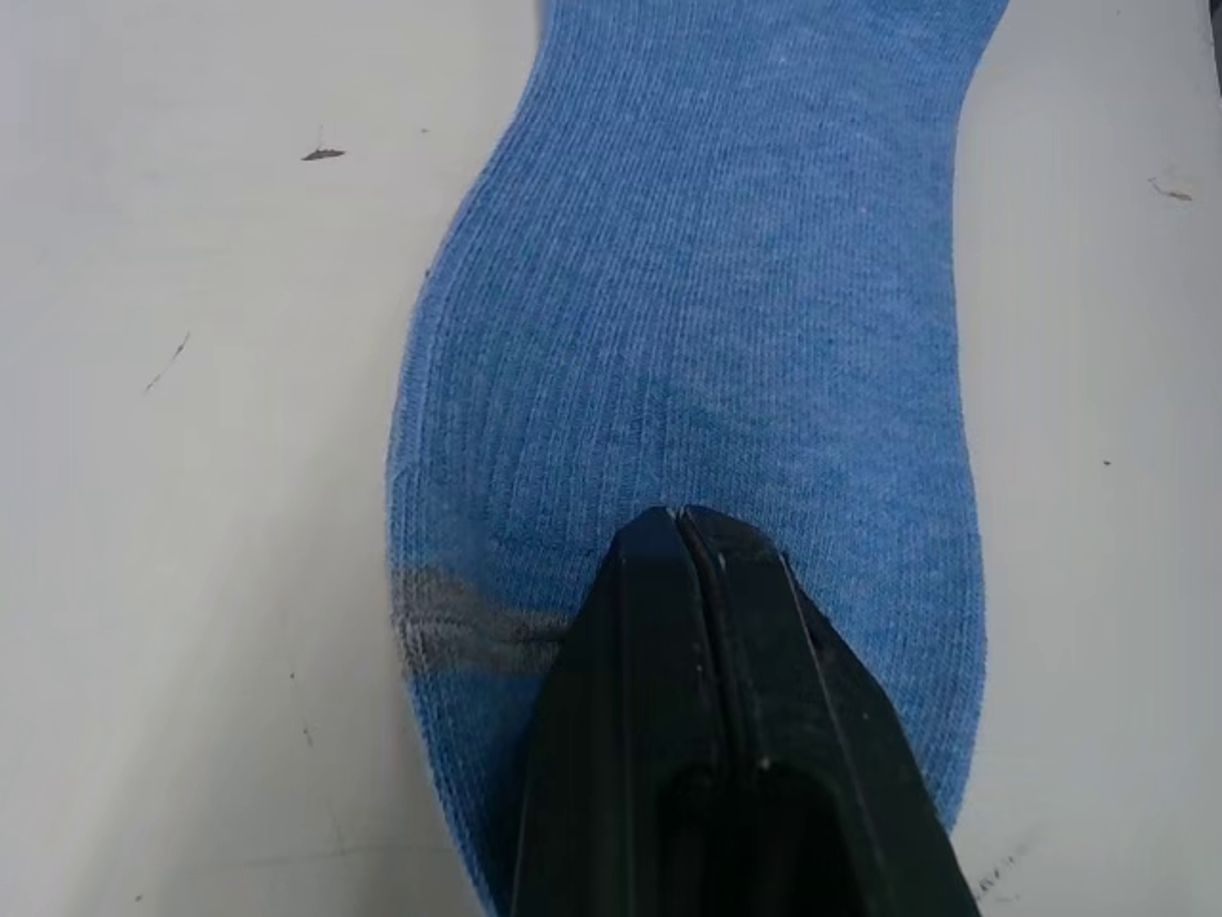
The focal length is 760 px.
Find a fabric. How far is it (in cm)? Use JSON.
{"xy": [690, 295], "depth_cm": 10.8}
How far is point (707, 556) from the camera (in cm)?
7.6
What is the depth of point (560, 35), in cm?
12.9
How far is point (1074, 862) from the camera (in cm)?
9.6
